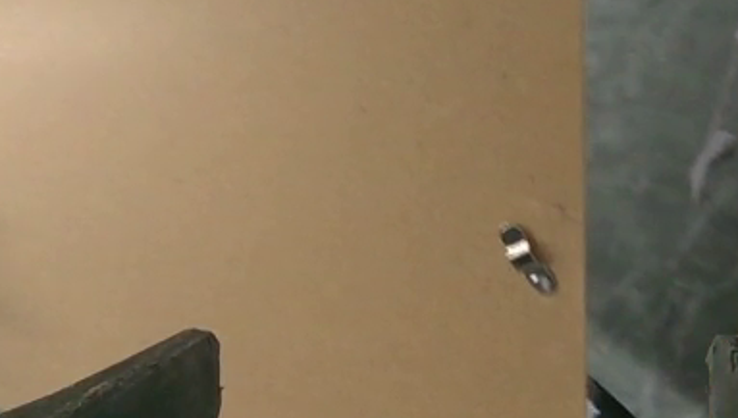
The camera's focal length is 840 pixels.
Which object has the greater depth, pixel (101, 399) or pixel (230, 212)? Pixel (230, 212)
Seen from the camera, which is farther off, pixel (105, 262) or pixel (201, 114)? Pixel (105, 262)
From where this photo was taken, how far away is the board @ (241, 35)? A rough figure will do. About 25 cm
